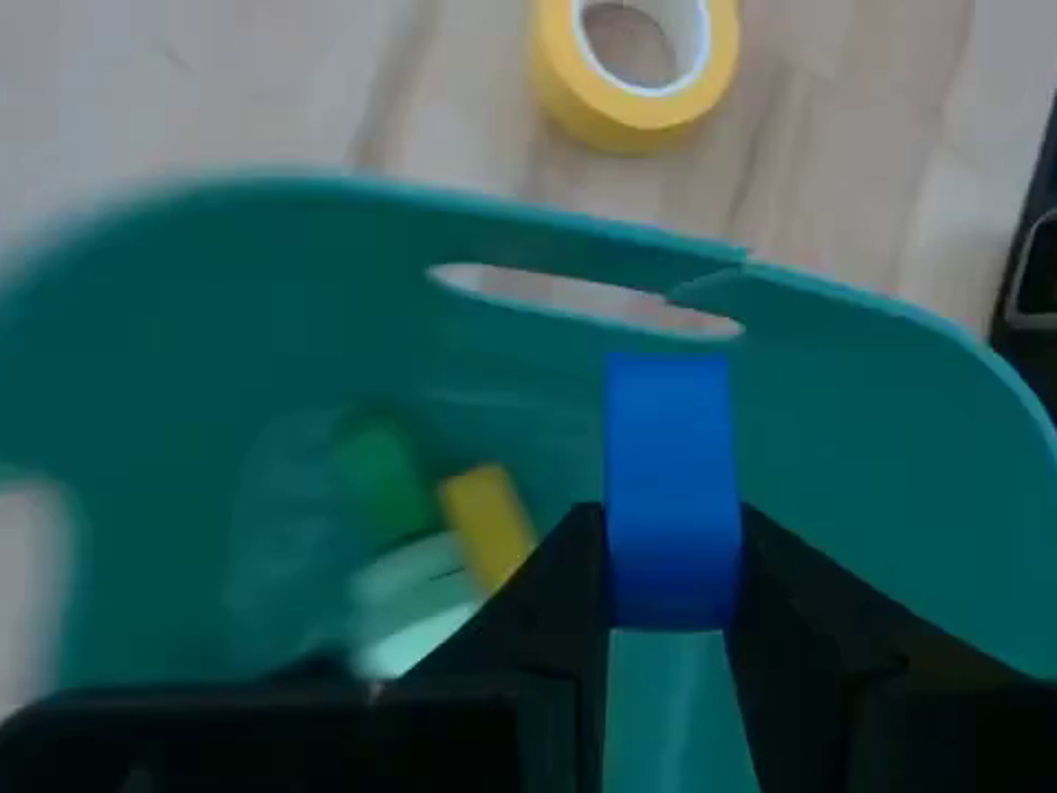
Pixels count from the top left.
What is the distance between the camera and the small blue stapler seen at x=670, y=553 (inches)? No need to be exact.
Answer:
4 inches
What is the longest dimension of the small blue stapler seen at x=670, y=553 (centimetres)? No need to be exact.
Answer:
4 centimetres
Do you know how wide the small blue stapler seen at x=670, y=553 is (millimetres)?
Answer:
17 millimetres
